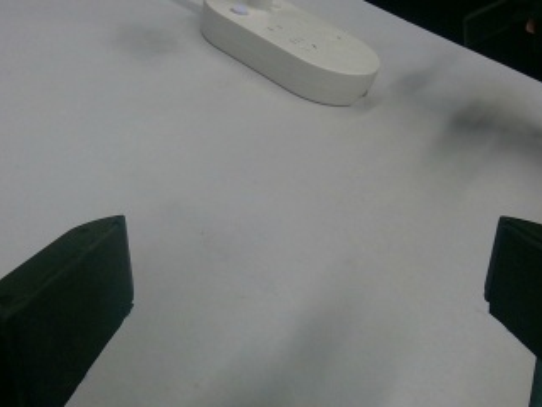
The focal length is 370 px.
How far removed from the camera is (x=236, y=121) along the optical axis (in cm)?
26.3

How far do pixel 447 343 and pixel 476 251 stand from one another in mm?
76

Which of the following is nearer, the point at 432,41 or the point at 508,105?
the point at 508,105

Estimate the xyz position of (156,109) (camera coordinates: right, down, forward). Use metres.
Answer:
(-0.078, -0.064, 0.252)

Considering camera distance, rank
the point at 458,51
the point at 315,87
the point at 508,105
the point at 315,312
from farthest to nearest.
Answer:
1. the point at 458,51
2. the point at 508,105
3. the point at 315,87
4. the point at 315,312

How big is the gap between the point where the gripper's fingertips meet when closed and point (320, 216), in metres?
0.106

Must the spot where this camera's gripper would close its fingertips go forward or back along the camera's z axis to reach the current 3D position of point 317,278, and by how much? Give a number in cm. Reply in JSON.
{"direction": "forward", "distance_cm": 7.4}

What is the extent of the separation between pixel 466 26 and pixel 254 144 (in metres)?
0.207

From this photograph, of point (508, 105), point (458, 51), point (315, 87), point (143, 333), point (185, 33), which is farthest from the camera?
point (458, 51)

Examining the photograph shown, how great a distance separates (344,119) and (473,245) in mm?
136

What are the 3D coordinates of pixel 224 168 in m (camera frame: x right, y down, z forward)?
(-0.029, -0.021, 0.227)

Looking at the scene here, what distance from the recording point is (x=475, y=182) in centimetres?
28.2

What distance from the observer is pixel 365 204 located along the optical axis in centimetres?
23.5

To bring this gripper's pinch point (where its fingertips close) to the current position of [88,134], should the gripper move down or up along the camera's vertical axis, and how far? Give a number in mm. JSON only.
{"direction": "up", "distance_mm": 49}

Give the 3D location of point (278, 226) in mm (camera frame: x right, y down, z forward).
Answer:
(4, 13, 205)

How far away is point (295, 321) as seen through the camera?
16.8 cm

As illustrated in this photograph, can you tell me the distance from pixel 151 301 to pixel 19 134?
0.130 m

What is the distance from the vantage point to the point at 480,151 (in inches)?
12.50

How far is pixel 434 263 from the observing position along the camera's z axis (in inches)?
8.39

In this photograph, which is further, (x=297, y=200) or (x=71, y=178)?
(x=297, y=200)

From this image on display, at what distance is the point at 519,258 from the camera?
7.1 centimetres

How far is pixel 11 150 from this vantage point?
19.9 cm

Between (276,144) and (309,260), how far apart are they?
95mm

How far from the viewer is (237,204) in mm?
209

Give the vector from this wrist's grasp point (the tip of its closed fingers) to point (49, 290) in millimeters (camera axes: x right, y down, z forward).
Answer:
(-48, 7, -52)

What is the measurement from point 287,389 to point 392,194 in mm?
150

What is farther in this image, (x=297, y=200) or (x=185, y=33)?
(x=185, y=33)
